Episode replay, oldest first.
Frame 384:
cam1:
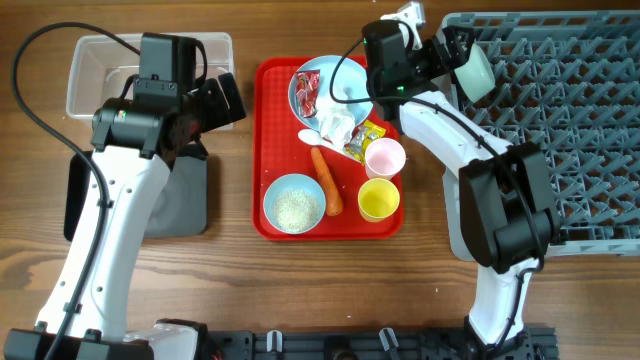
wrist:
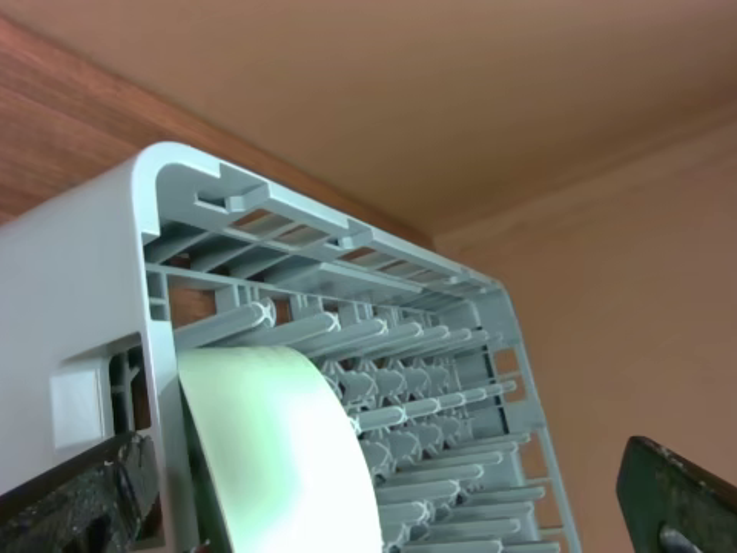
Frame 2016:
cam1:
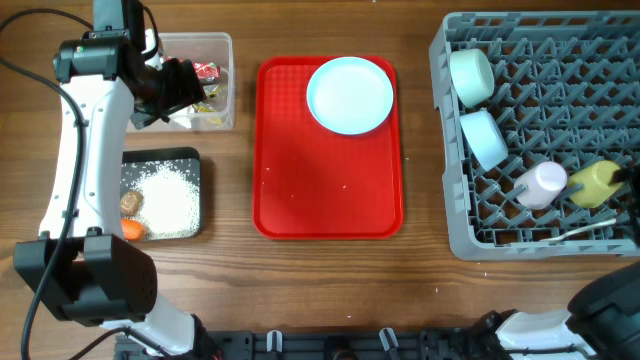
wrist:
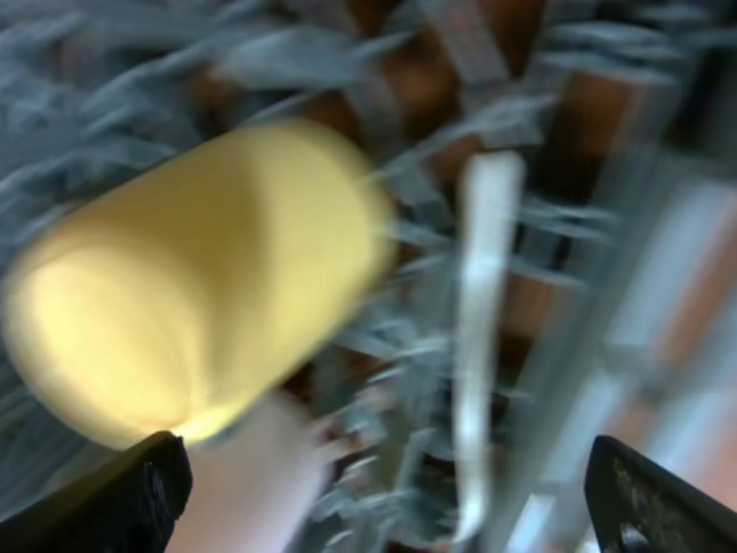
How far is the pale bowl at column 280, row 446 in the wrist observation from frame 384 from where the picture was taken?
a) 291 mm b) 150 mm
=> b
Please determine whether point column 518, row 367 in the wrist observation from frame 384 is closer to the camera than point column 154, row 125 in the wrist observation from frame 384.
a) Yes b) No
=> b
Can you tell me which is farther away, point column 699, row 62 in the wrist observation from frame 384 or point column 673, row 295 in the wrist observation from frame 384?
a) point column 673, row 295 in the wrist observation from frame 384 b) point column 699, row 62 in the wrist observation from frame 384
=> a
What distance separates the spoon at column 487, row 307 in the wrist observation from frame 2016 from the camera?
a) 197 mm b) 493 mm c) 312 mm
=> a
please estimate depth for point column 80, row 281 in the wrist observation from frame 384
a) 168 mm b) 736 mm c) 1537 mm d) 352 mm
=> a
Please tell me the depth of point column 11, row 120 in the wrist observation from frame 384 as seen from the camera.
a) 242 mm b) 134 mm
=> a
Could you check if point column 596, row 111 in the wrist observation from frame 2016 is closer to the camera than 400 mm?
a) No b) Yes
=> b
